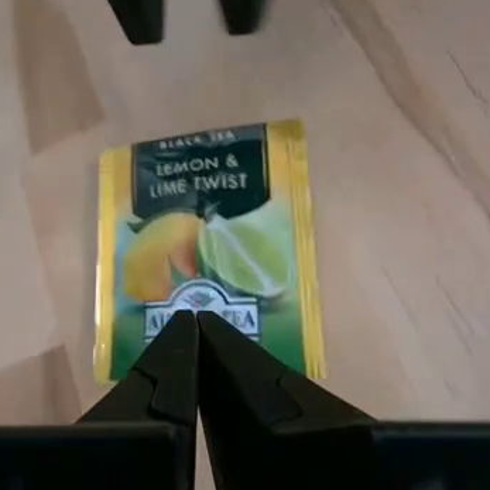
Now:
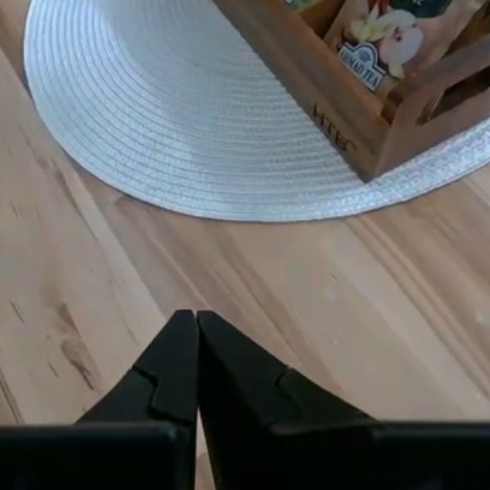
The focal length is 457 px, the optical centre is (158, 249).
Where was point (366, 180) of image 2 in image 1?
out of view
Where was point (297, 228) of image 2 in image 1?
out of view
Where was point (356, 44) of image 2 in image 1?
out of view
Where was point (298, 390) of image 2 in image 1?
on the gripper
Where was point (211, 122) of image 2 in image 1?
out of view
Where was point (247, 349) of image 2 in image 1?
on the gripper
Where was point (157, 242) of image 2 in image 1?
out of view
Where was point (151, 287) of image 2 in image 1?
out of view
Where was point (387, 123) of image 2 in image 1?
out of view
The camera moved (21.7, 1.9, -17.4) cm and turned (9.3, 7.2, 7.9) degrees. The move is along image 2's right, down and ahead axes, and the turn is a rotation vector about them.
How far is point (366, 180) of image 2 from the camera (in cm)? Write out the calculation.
Match in image 1: out of view, so can't triangulate
Depth by eye ≈ 23.6 cm
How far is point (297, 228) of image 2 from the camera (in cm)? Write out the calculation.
Match in image 1: out of view, so can't triangulate
Depth by eye ≈ 24.1 cm
